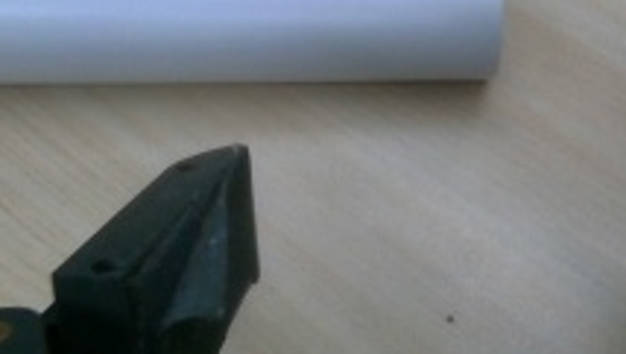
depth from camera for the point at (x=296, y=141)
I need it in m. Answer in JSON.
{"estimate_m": 0.145}
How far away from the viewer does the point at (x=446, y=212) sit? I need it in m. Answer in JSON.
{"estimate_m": 0.133}
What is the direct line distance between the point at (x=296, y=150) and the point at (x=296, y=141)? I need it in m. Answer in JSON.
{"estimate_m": 0.002}
